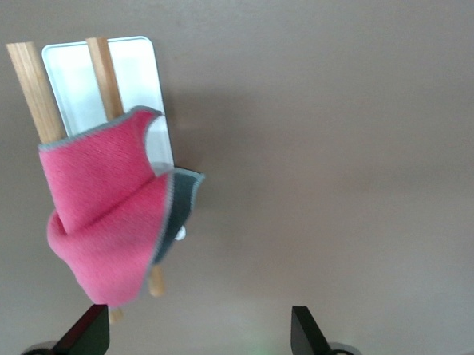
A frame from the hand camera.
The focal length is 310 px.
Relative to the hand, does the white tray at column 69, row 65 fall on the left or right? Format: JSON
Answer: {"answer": "left"}
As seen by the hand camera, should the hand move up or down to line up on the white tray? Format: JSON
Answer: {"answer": "up"}
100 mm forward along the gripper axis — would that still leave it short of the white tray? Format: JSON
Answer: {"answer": true}
